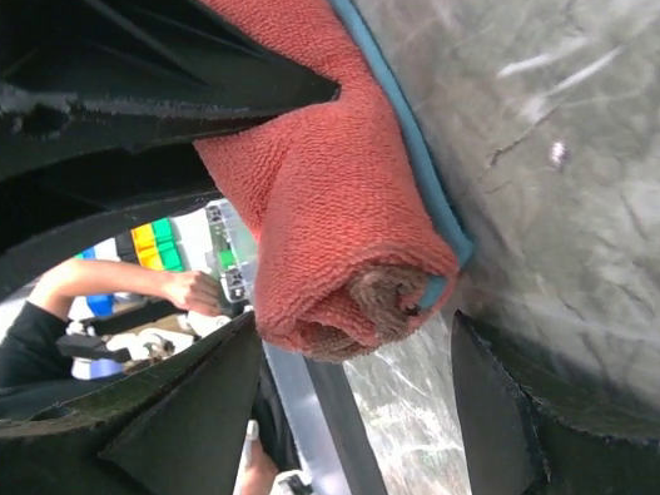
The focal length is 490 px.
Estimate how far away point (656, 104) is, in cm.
7.5
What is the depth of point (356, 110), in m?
0.135
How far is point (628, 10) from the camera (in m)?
0.074
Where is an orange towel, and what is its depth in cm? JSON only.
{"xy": [318, 181], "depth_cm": 12.3}
